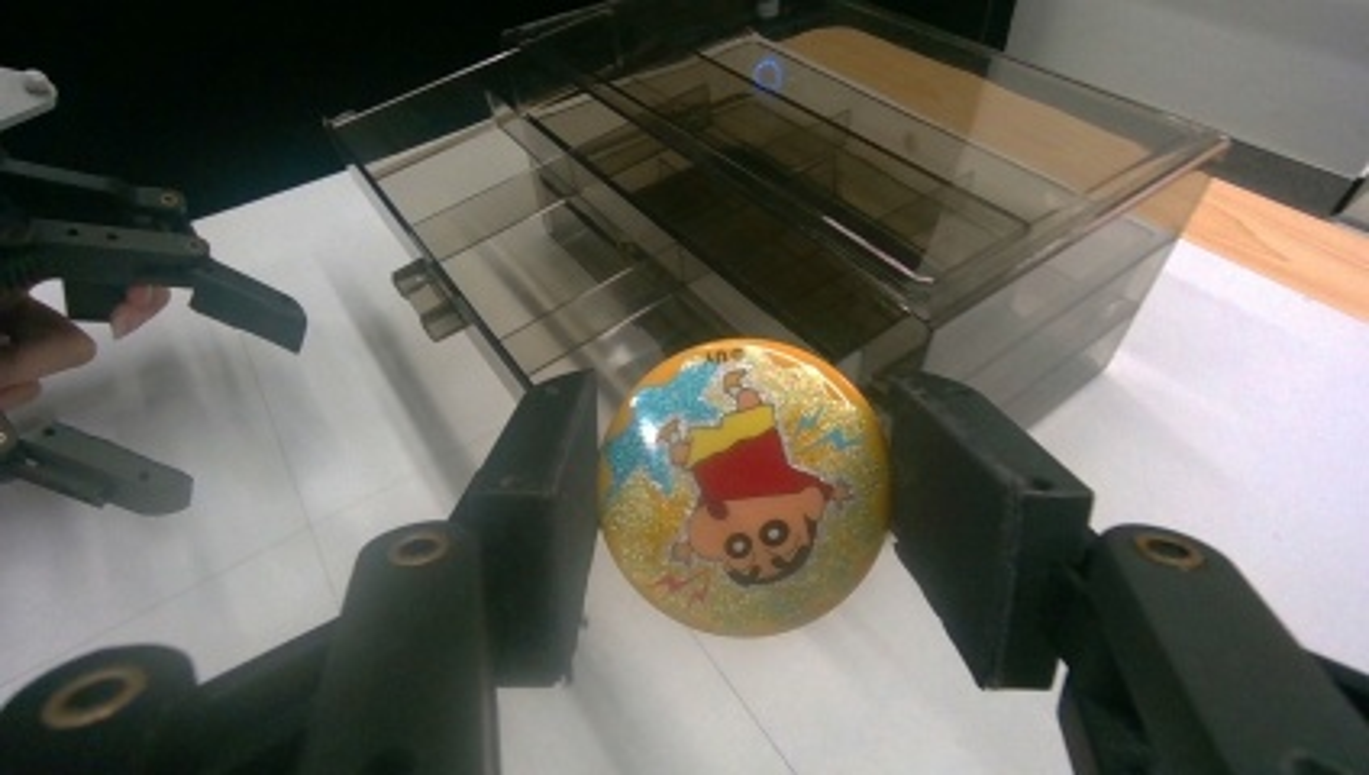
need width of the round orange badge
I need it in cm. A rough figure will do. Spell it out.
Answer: Four centimetres.
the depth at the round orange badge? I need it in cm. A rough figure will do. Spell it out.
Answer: Eight centimetres.
